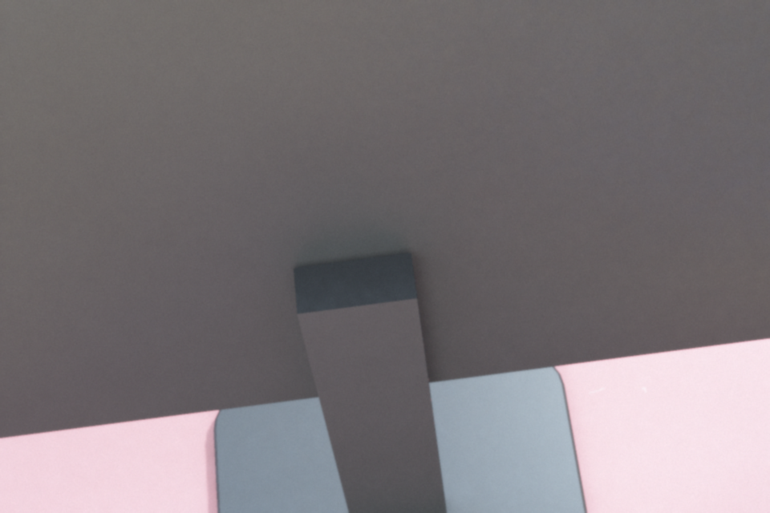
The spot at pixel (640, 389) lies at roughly 1.033 m from the camera.
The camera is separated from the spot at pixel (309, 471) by 1.011 m.
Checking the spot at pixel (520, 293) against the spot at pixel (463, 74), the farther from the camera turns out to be the spot at pixel (520, 293).
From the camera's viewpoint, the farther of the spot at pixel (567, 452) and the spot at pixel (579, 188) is the spot at pixel (567, 452).
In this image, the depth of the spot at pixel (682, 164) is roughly 0.733 m.
